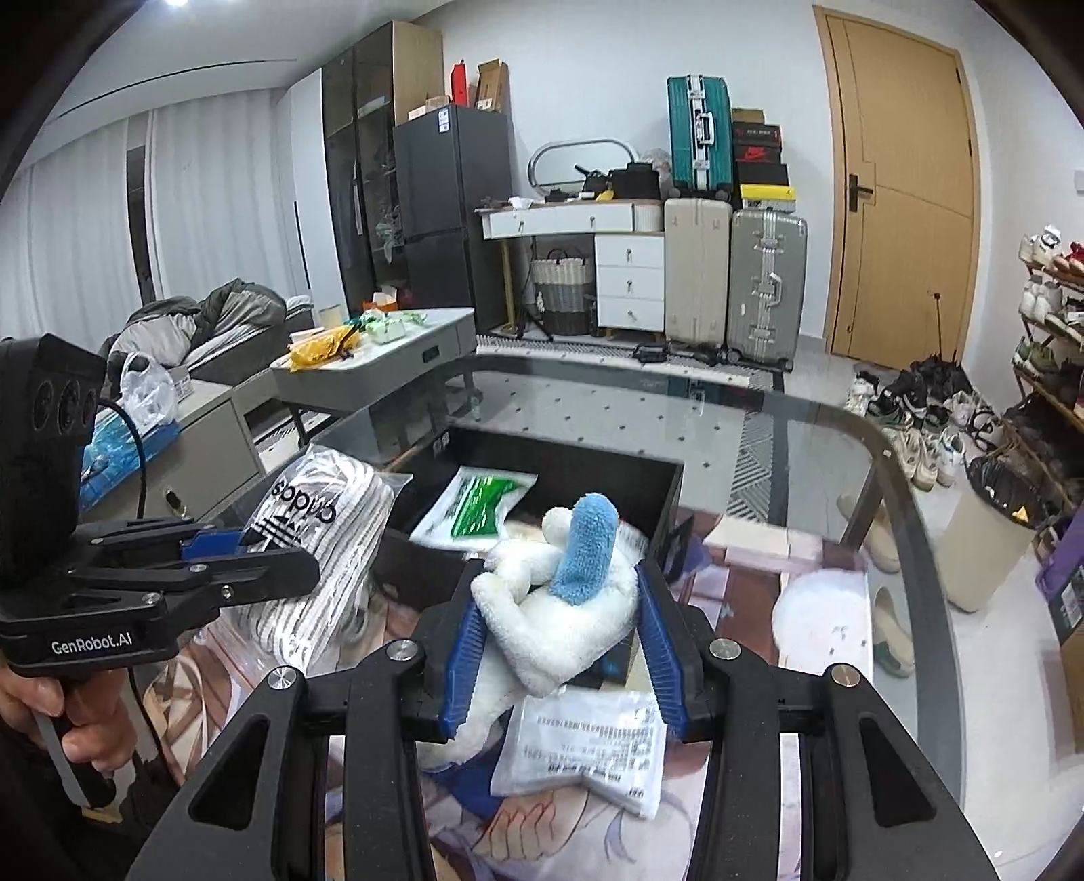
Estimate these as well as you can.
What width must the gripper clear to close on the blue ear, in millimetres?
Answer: 12
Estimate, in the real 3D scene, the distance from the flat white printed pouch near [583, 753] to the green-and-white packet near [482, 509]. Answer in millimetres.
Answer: 170
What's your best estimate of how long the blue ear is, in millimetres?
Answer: 29
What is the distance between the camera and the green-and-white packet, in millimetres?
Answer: 280
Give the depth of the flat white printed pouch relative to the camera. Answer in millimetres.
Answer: 170
